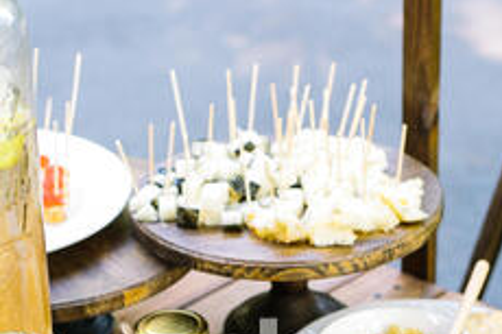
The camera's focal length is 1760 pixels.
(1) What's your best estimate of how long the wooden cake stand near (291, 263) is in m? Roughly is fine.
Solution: 0.3 metres
